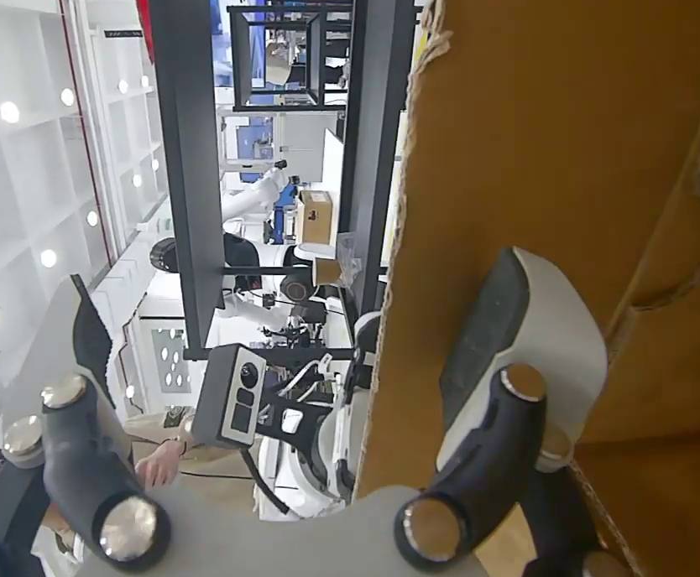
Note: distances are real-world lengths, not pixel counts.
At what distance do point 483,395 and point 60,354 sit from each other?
0.091 meters

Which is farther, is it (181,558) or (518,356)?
(518,356)

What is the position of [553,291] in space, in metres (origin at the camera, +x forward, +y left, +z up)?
(0.092, -0.043, -0.001)

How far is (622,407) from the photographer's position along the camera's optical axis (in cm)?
21.6

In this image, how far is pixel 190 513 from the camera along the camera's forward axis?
0.218 ft

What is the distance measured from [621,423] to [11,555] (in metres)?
0.248

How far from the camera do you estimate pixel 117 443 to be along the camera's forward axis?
0.079m

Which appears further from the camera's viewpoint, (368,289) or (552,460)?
(368,289)

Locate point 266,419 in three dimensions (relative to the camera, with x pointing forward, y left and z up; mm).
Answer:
(319, 65, -102)

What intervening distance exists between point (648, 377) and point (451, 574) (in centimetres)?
18.6

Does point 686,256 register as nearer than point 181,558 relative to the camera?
No

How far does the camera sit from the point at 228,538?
2.57 inches

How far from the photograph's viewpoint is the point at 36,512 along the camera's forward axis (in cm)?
7.5

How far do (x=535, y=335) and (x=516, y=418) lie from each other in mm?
17

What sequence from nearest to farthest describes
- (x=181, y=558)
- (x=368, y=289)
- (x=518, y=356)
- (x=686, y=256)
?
(x=181, y=558) < (x=518, y=356) < (x=686, y=256) < (x=368, y=289)

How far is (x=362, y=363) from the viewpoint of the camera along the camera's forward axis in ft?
0.919

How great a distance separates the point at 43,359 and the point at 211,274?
0.725m

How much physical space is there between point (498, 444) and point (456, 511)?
1.4cm

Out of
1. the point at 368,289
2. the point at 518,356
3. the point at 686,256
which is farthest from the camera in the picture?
the point at 368,289

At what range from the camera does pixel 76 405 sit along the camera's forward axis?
7.7cm

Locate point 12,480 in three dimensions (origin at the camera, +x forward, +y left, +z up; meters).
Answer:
(0.074, 0.064, -0.037)

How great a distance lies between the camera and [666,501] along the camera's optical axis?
0.676ft

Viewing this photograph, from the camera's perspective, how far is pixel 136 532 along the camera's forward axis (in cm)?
6.1
